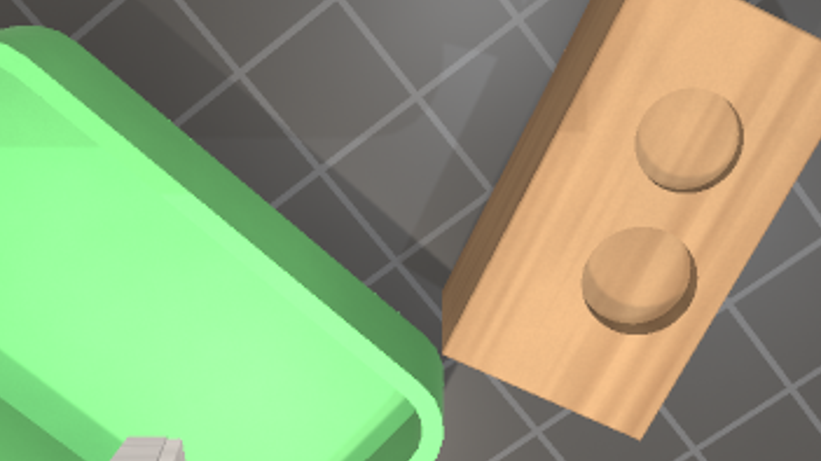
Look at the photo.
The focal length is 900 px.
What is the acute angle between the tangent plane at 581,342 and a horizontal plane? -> 0 degrees.
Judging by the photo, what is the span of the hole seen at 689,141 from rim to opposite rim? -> 0.02 metres.
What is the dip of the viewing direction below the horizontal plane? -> 71 degrees.
